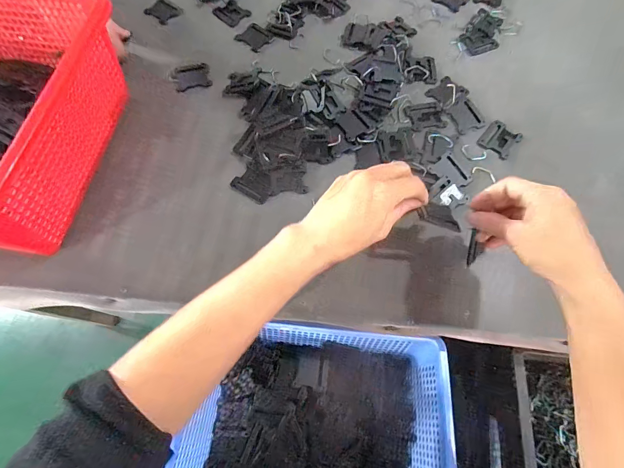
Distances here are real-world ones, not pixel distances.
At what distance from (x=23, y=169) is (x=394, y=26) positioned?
531 mm

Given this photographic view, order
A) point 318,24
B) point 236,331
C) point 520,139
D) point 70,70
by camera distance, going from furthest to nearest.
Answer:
point 318,24
point 520,139
point 70,70
point 236,331

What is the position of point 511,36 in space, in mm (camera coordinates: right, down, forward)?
(319, -316, 528)

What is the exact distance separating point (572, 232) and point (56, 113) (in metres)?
0.482

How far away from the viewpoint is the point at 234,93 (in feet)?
1.566

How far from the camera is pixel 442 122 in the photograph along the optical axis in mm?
459

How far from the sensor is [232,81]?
0.489 meters

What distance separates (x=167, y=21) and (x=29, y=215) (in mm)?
392

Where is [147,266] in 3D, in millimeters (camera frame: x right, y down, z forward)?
(-189, 37, 379)

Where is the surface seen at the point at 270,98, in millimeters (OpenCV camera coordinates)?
(-57, -186, 451)

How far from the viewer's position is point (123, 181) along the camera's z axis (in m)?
0.412

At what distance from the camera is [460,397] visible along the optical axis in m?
0.506

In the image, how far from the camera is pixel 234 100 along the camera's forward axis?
1.538ft

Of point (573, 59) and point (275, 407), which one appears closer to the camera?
point (275, 407)

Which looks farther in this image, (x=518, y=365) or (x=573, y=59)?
(x=573, y=59)

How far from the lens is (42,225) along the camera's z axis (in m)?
0.350

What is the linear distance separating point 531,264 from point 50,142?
18.21 inches

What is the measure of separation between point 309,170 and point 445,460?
0.359 metres

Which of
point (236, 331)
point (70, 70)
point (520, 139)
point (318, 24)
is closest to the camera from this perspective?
point (236, 331)

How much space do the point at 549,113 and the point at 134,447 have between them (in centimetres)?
59.0

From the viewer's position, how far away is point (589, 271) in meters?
0.250

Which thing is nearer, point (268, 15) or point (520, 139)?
point (520, 139)

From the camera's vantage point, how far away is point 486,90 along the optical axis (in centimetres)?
48.0
